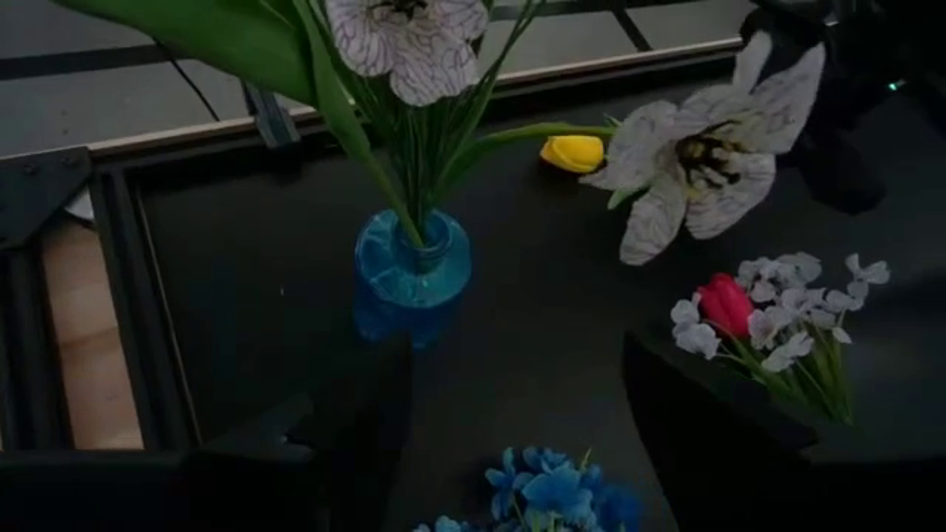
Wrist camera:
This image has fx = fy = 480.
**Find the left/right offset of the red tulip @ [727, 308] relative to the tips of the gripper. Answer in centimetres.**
17.8 centimetres to the right

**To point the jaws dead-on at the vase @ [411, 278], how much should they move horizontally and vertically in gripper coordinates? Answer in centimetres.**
4.2 centimetres to the left, 2.9 centimetres down

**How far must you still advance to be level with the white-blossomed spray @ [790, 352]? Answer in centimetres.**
About 20.1 centimetres

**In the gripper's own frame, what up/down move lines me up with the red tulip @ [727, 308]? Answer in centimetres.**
9.3 centimetres down

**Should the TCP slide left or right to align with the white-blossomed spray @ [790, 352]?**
Right

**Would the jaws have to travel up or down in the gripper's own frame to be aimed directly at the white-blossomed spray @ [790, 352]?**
Down

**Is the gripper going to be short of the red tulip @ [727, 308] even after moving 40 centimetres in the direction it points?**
No

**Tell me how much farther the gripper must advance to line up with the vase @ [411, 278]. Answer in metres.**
About 0.125 metres

